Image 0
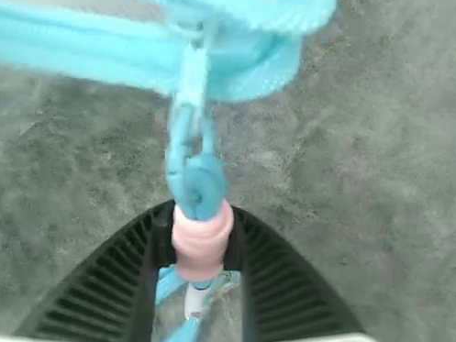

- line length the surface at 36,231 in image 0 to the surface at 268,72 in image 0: 13.0 cm
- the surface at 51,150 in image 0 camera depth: 18.6 cm
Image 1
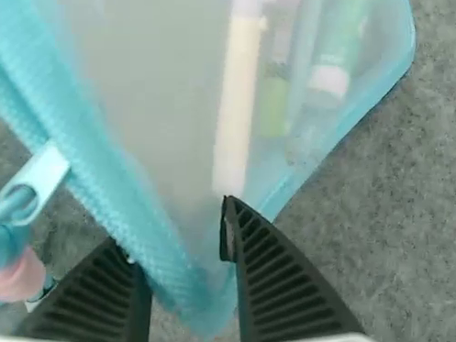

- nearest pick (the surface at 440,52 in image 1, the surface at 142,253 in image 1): the surface at 142,253 in image 1
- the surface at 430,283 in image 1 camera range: 21.4 cm
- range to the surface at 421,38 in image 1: 22.8 cm
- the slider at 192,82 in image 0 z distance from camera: 9.2 cm
